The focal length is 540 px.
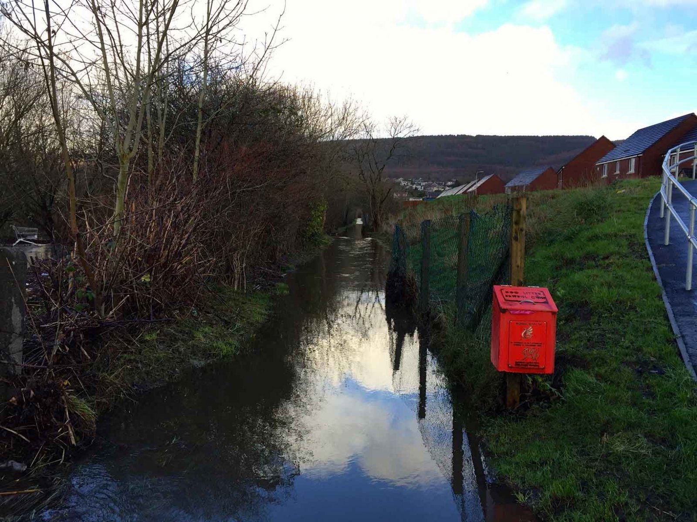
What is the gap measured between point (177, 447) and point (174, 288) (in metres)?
3.32

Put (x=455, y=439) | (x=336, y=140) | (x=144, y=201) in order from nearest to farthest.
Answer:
(x=455, y=439)
(x=144, y=201)
(x=336, y=140)

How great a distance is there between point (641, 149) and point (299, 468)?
1556 inches

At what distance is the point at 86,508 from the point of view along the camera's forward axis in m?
3.76

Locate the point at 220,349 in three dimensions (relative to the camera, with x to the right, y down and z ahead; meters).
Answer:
(-1.82, 1.27, 7.72)

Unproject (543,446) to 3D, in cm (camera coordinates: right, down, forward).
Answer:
(156, 148, 434)

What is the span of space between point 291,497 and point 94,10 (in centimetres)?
585

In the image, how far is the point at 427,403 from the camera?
6086mm

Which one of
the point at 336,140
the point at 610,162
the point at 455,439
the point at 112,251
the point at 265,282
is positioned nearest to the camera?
the point at 455,439

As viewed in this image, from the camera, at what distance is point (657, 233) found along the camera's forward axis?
9797 millimetres

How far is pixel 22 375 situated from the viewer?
4.49 meters

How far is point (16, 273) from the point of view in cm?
442

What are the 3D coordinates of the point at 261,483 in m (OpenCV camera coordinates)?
(-0.68, 1.73, 4.21)

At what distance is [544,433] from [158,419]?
3.64m

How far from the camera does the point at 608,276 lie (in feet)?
25.8

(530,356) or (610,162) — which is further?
(610,162)

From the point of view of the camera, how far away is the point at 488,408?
17.5 ft

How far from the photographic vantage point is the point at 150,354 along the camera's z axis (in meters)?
6.73

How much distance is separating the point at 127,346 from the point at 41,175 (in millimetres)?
15978

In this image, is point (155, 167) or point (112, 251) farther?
point (155, 167)

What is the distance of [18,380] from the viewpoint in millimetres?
4445

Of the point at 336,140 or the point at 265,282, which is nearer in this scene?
the point at 265,282

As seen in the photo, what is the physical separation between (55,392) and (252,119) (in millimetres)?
9193
